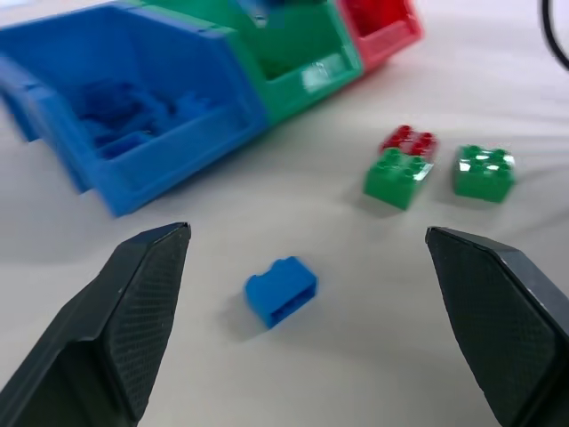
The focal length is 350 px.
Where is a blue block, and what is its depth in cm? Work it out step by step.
Location: (276, 294)
Edge pixels: (252, 309), (307, 269)
Apparent size = √((307 - 252)² + (309 - 269)²) = 68 px
Actual size ≈ 3.4 cm
Depth = focal length · actual size / apparent size = 350 · 3.4 / 68 = 17.5 cm
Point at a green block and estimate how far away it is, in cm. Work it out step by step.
Location: (394, 180)
Edge pixels: (382, 200), (408, 154)
Apparent size = √((408 - 382)² + (200 - 154)²) = 53 px
Actual size ≈ 3.7 cm
Depth = focal length · actual size / apparent size = 350 · 3.7 / 53 = 24.4 cm
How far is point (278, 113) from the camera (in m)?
0.260
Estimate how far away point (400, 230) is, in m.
0.216
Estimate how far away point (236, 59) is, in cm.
24.0
